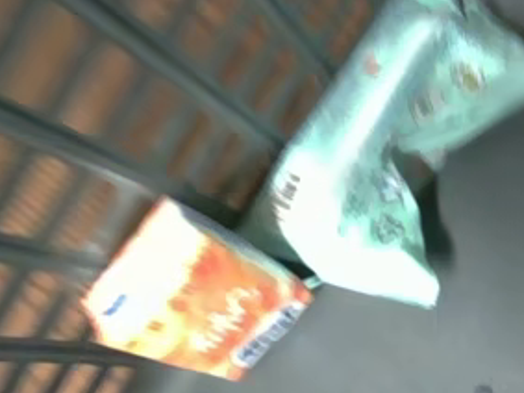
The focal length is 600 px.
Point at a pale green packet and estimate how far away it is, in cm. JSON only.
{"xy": [441, 73], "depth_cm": 20.2}
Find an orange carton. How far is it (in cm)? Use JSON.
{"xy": [193, 301], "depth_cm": 20.4}
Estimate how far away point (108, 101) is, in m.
0.172
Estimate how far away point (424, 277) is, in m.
0.206
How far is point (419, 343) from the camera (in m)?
0.228
